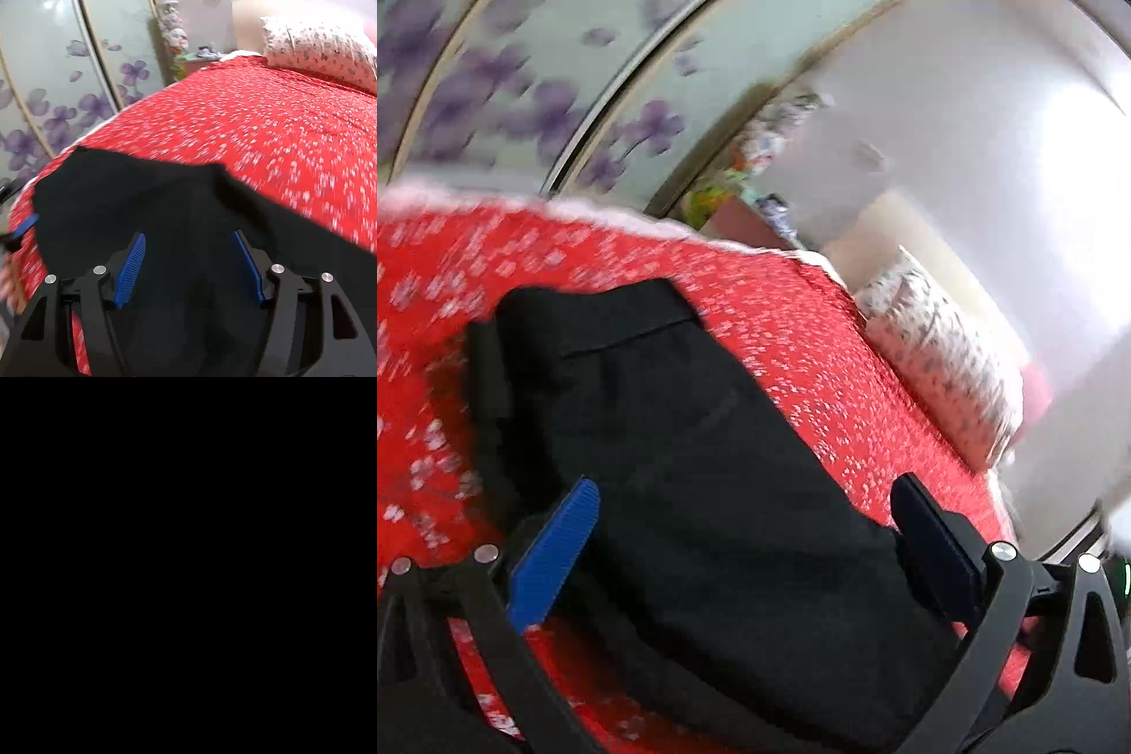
**Question:** I'd like the distance from the camera to the spot at pixel 867,170. Roughly is fine. Use a full sentence.
**Answer:** In camera coordinates, the spot at pixel 867,170 has a depth of 161 centimetres.

**Question:** Is the spot at pixel 748,309 more distant from the camera than 110 centimetres? True or false?
**Answer:** false

**Question:** How far away does the spot at pixel 686,411 sit from the point where this was shot? Roughly is fine. Use a full sentence.
**Answer:** The camera depth at the spot at pixel 686,411 is 19 centimetres.

**Question:** For my depth test, please say which of the spot at pixel 691,684 and the spot at pixel 862,117 is the farther object. Use a full sentence.
**Answer:** Between the spot at pixel 691,684 and the spot at pixel 862,117, the more distant from the lens is the spot at pixel 862,117.

**Question:** What is the true 3D distance from the spot at pixel 941,141 to the spot at pixel 698,297? Roughly is fine. Use a full sentence.
**Answer:** Taking depth into account, the spot at pixel 941,141 and the spot at pixel 698,297 are 192 centimetres apart.

**Question:** Let me check the distance from the spot at pixel 862,117 to the spot at pixel 867,170. Roughly is fine. Use a full sentence.
**Answer:** The real-world distance between the spot at pixel 862,117 and the spot at pixel 867,170 is approximately 35 centimetres.

